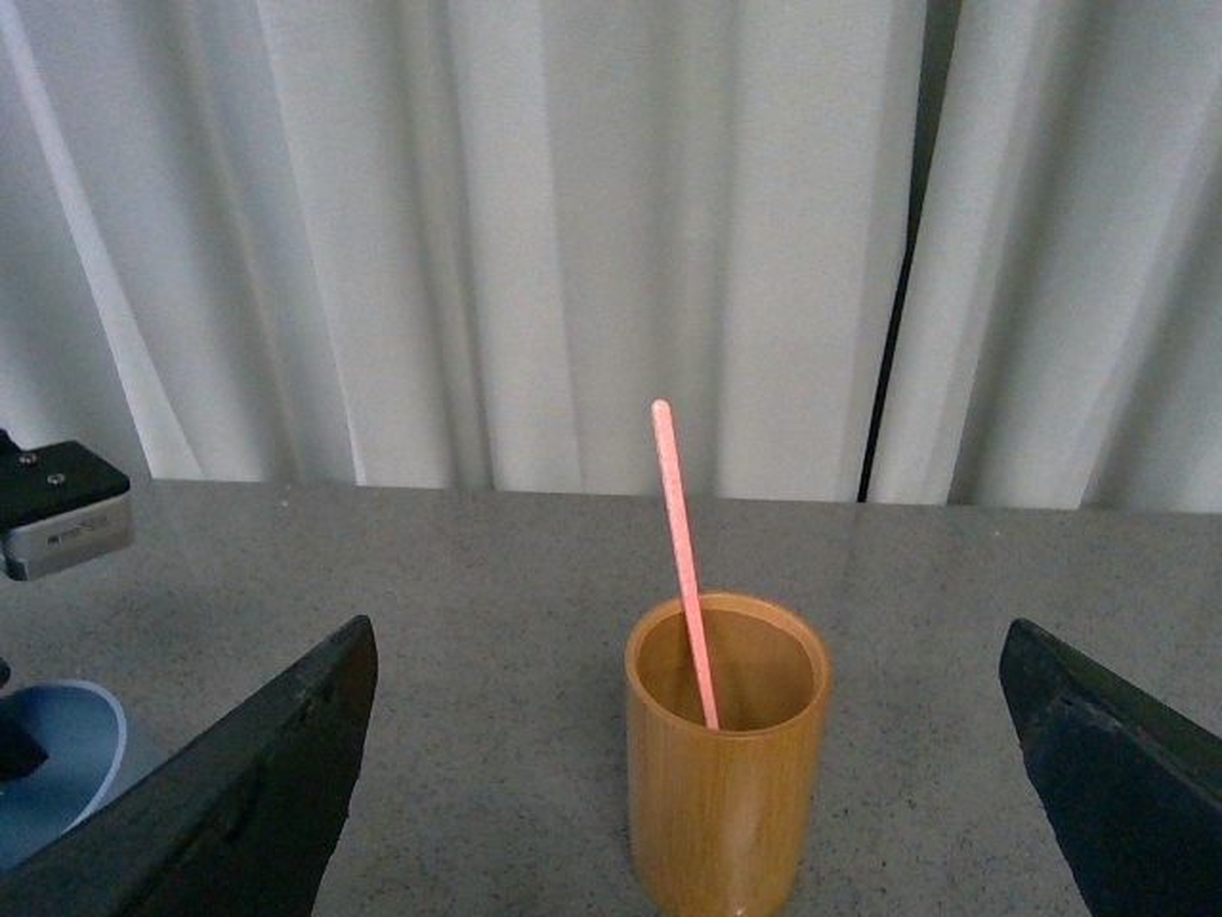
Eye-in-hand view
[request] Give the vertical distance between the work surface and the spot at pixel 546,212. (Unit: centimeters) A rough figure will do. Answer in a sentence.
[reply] Its height is 24 centimetres.
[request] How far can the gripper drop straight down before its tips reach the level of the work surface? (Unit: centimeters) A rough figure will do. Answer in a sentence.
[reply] I'd estimate 28 centimetres.
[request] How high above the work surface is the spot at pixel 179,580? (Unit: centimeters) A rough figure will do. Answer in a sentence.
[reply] Its height is 0 centimetres.
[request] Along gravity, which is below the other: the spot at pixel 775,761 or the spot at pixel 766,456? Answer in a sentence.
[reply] It's the spot at pixel 766,456.
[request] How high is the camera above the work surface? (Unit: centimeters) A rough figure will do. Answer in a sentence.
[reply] The camera is at 35 centimetres.
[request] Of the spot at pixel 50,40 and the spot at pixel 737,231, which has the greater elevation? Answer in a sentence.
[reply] The spot at pixel 50,40 is higher.
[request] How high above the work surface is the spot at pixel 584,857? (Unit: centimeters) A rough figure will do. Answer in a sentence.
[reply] Its height is 0 centimetres.
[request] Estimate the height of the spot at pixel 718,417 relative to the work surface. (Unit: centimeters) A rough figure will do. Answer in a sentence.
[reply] Its height is 7 centimetres.
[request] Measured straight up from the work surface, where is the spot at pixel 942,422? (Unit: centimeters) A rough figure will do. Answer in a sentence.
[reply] It's 8 centimetres up.
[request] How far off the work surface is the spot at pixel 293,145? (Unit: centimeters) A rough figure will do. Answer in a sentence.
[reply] Its height is 29 centimetres.
